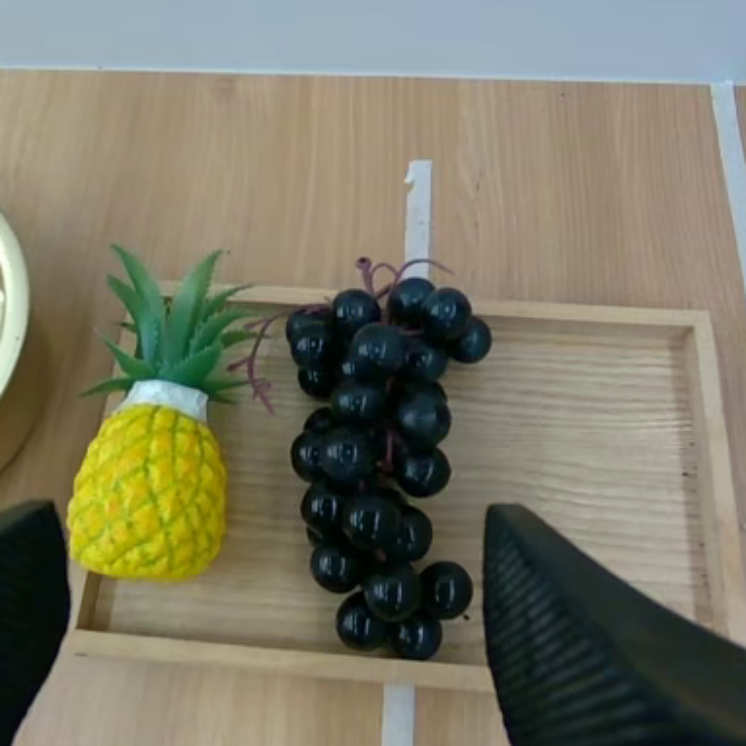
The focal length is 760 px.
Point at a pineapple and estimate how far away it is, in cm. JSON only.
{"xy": [149, 485], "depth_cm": 26.8}
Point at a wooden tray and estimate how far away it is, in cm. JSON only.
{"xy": [591, 423], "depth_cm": 32.9}
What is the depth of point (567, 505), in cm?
31.5
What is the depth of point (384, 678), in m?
0.279
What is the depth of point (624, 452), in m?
0.323
